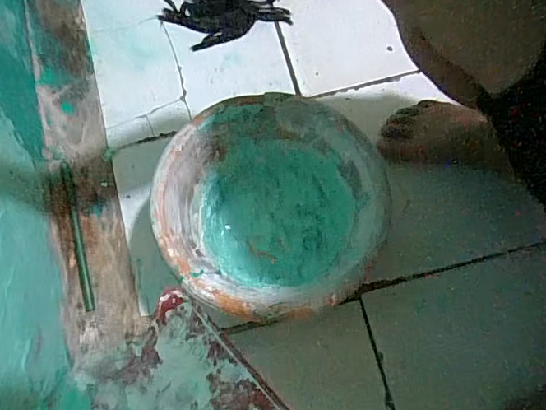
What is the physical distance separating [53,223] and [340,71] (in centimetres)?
48.2

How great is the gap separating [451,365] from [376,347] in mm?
104

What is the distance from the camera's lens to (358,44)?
0.73 m

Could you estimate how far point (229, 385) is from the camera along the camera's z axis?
29.6 centimetres

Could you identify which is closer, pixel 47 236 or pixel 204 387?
pixel 204 387

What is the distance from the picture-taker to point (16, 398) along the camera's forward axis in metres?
0.44

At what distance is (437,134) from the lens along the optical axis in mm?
663

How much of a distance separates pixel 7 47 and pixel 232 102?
388 millimetres

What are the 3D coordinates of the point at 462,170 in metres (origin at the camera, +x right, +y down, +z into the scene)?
(0.272, -0.049, 0.661)

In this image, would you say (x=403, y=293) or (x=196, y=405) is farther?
(x=403, y=293)

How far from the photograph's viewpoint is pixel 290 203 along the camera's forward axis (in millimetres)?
644

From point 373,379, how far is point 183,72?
0.53 metres

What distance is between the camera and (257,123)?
0.54m

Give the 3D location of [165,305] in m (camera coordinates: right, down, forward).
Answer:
(-0.081, 0.075, 0.345)

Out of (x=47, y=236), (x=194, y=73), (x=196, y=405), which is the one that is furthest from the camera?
(x=194, y=73)

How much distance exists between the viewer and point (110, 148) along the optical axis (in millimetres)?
685

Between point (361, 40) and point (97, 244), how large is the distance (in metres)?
0.51

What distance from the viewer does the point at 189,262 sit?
494 millimetres

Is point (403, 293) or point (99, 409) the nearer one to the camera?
point (99, 409)

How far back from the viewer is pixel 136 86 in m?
0.71

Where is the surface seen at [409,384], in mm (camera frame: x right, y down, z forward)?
(184, 242, 623)

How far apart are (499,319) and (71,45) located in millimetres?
765

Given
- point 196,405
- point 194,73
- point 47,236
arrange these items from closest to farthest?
point 196,405
point 47,236
point 194,73
